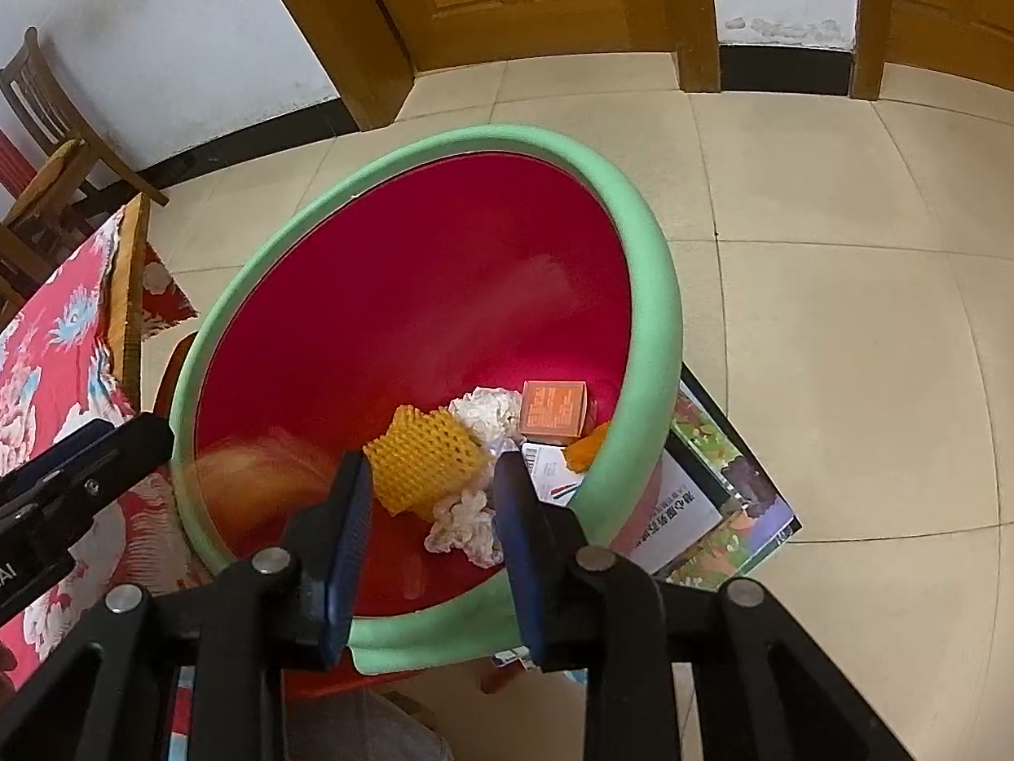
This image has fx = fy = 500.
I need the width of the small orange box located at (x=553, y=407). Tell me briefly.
The true width of the small orange box located at (x=553, y=407) is 0.052 meters.
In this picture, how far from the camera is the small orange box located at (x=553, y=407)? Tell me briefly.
The small orange box located at (x=553, y=407) lies at roughly 0.370 meters from the camera.
